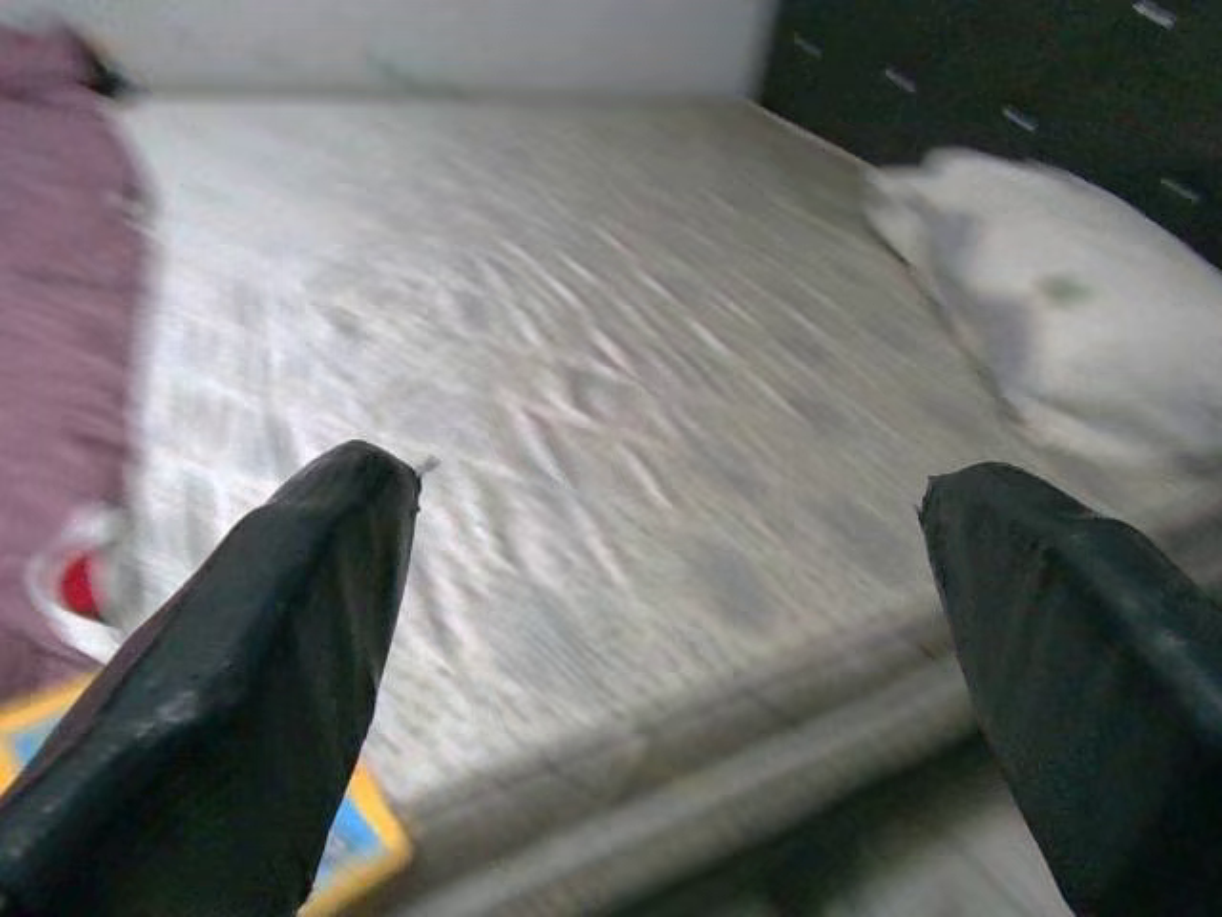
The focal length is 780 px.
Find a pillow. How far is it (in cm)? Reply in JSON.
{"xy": [1079, 304], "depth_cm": 83.9}
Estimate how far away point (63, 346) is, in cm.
69.2
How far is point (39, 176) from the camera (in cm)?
92.2
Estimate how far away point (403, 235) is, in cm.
100.2
